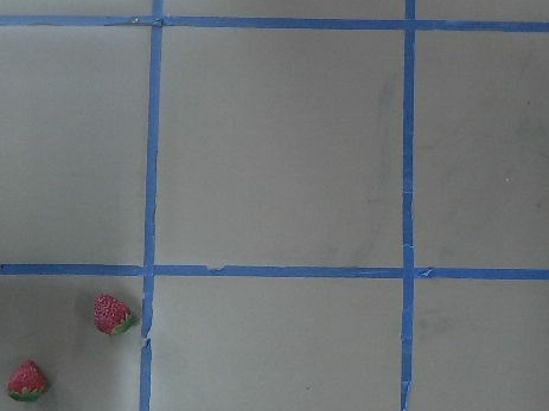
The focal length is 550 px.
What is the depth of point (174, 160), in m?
0.52
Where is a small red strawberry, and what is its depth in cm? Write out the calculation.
Pixel: (113, 319)
Edges: (95, 300), (125, 330)
Apparent size = √((125 - 95)² + (330 - 300)²) = 42 px
Physical size ≈ 3.8 cm
Depth = focal length × physical size / apparent size = 550 × 3.8 / 42 = 49.8 cm
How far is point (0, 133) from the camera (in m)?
0.52
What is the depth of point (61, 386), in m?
0.51
